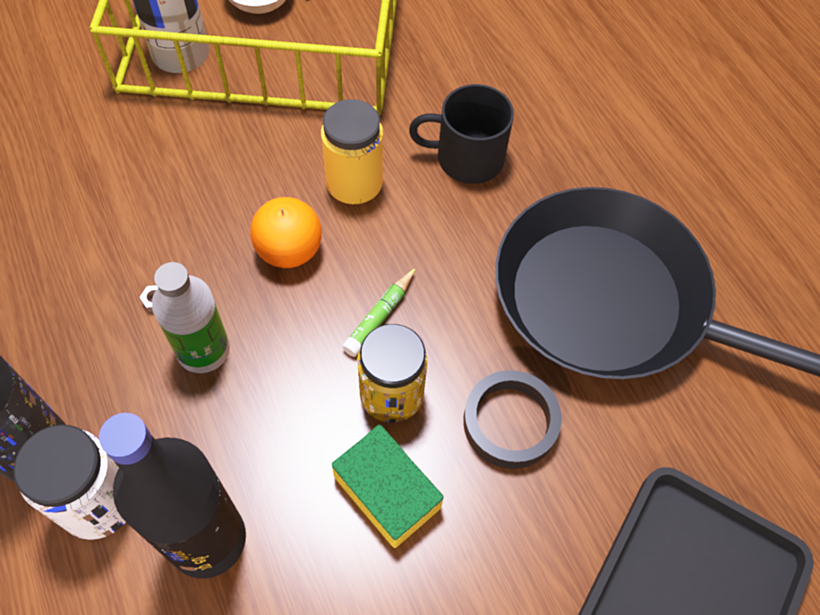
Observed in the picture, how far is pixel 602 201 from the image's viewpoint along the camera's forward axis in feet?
3.21

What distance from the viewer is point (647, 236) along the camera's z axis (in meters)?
0.98

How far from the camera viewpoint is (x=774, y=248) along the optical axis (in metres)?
0.99

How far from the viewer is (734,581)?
811 mm

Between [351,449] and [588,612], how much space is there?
0.879ft

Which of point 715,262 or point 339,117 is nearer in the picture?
point 339,117

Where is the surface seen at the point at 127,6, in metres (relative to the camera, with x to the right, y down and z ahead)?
(-0.363, -0.387, 1.085)

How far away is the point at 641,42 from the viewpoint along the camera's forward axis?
45.05 inches

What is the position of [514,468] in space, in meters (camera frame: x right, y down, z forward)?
(0.107, 0.164, 0.860)

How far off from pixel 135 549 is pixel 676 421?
561 mm

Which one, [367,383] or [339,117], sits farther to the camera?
[339,117]

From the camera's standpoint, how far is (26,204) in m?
0.99

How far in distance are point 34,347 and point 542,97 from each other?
2.239ft

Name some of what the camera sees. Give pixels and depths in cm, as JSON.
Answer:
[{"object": "pan", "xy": [617, 287], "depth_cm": 95.9}, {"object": "sponge", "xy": [387, 485], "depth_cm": 80.9}]

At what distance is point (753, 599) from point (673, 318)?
30.2cm

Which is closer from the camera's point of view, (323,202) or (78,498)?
(78,498)

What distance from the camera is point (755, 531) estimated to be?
0.83 metres

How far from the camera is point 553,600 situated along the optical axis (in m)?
0.80
